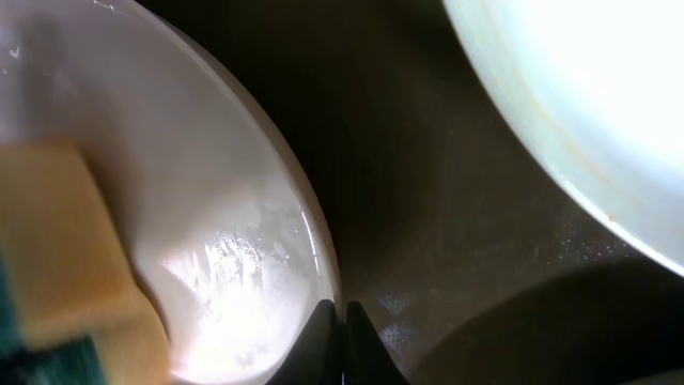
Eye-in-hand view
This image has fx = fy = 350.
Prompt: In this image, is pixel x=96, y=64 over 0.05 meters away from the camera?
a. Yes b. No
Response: a

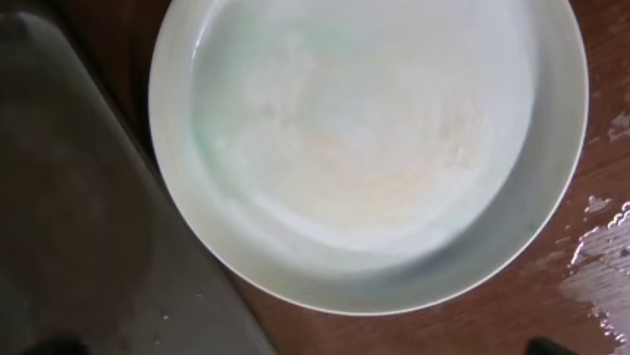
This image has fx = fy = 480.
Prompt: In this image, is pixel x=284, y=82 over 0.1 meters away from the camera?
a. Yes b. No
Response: a

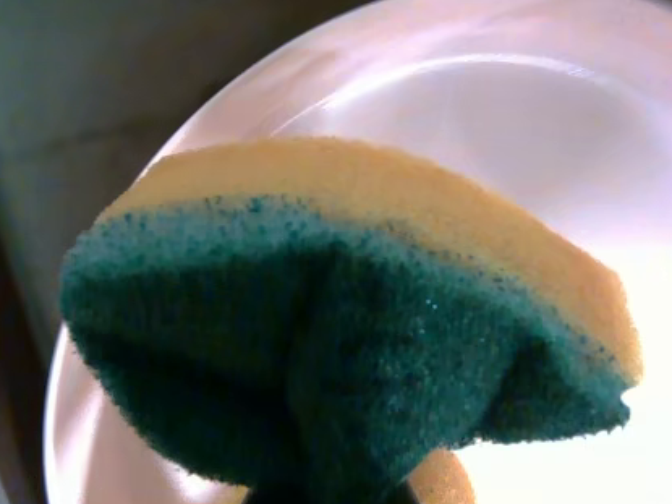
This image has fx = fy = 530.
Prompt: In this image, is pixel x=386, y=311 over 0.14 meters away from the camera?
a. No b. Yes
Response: a

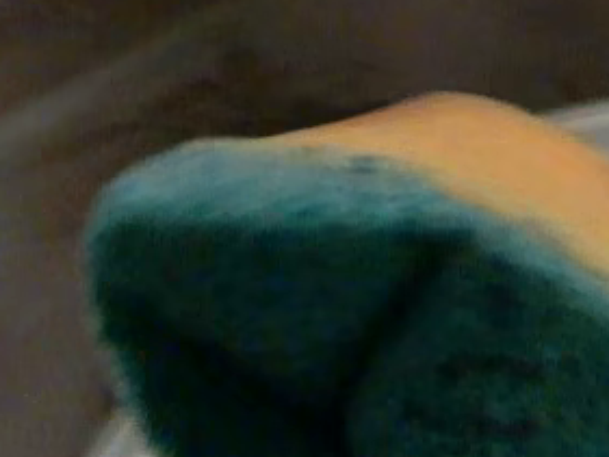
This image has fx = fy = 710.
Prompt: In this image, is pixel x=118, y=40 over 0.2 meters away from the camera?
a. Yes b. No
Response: b

